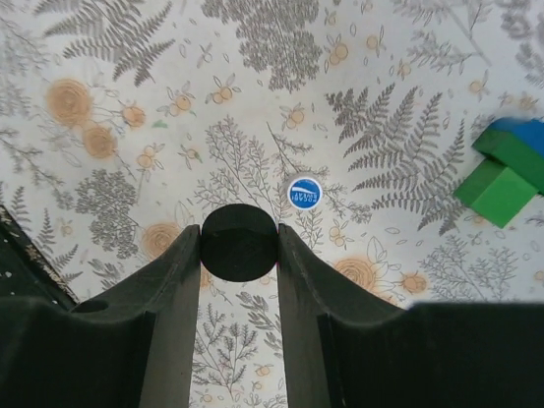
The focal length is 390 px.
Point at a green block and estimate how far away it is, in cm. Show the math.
Location: (496, 193)
Opposite edges: (477, 212), (514, 171)
Size in the image = sqrt((514 - 477)^2 + (212 - 171)^2) = 55 px
Physical size: about 3.9 cm
Distance = focal length * physical size / size in the image = 390 * 3.9 / 55 = 27.7 cm
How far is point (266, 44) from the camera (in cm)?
30.3
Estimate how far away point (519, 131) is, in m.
0.275
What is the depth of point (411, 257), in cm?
33.8
